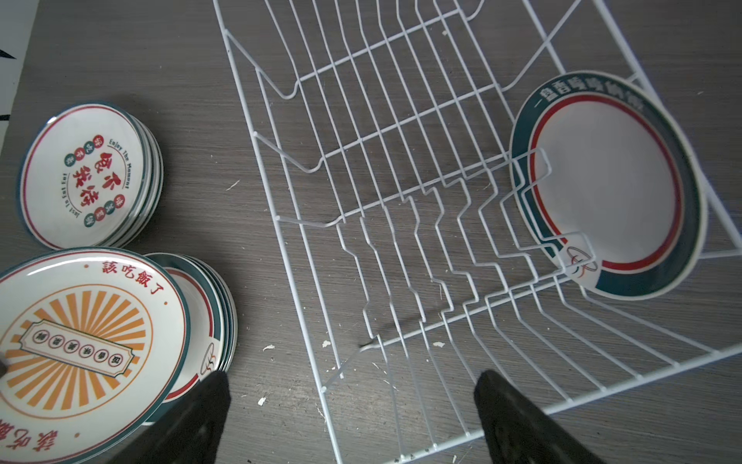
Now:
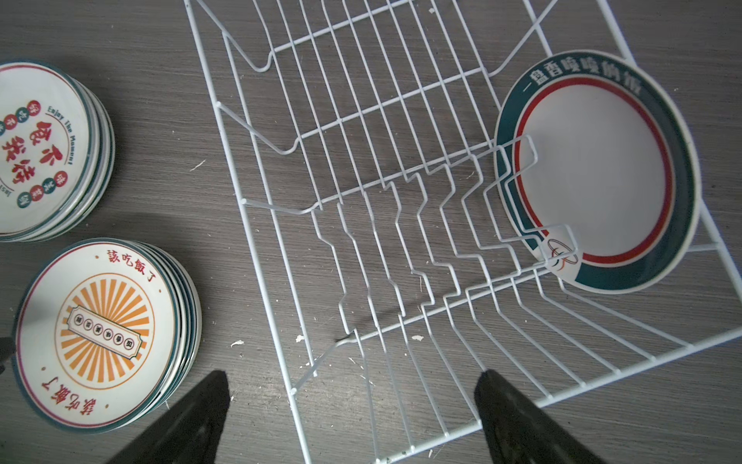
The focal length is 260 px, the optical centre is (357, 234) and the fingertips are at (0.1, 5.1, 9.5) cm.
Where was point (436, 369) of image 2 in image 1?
[458, 375]
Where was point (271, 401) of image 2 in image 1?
[300, 403]
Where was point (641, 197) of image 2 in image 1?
[654, 206]
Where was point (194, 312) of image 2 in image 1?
[231, 318]
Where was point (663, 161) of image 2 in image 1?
[671, 172]
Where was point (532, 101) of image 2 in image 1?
[544, 116]
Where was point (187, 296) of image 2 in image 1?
[225, 303]
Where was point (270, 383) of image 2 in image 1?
[299, 386]
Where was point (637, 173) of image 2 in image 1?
[648, 183]
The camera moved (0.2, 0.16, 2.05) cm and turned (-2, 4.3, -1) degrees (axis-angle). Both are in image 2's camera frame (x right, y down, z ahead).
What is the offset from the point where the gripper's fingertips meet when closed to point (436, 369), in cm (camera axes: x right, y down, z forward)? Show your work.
In image 1: (458, 375)
Lens distortion: small
Corrected for the turn = (458, 375) rotated by (2, -4.3, 1) degrees = (432, 362)
Parallax in y = 362 - 369 = -7 px, too small to triangulate
Estimated depth ≈ 29.4 cm
Right of the camera ≈ 9.0 cm
Down from the camera ≈ 14.3 cm
Offset = (right, down, depth) - fingertips = (9.0, 14.3, 29.4) - (0.1, 5.1, 9.5) = (8.9, 9.2, 19.9) cm
Between the fingers? no
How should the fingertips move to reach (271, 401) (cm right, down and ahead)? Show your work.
In image 1: (300, 403)
Lens distortion: small
Corrected for the turn = (300, 403) rotated by (2, -4.3, 1) degrees = (278, 392)
Parallax in y = 392 - 401 = -9 px, too small to triangulate
Estimated depth ≈ 30.4 cm
Right of the camera ≈ -10.0 cm
Down from the camera ≈ 18.2 cm
Offset = (right, down, depth) - fingertips = (-10.0, 18.2, 30.4) - (0.1, 5.1, 9.5) = (-10.1, 13.1, 20.9) cm
Between the fingers? no
